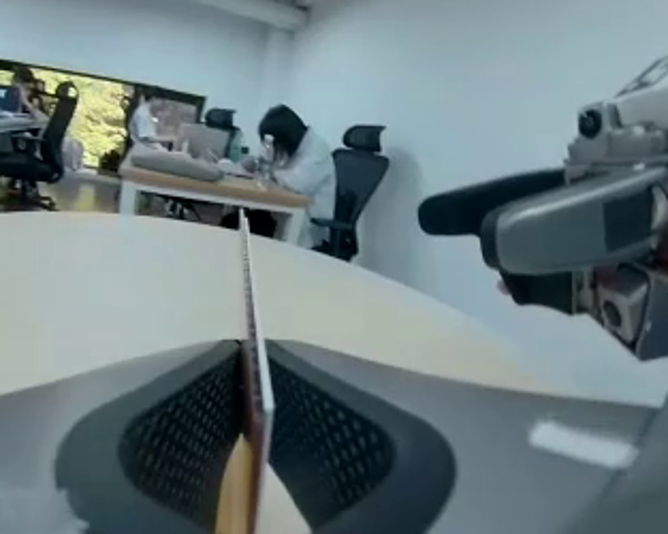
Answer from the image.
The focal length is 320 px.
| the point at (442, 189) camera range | 162.5 cm |
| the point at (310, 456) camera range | 9.3 cm |
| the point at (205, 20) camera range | 275.0 cm |
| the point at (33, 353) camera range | 20.3 cm |
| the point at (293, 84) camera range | 302.7 cm |
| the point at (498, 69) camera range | 126.5 cm |
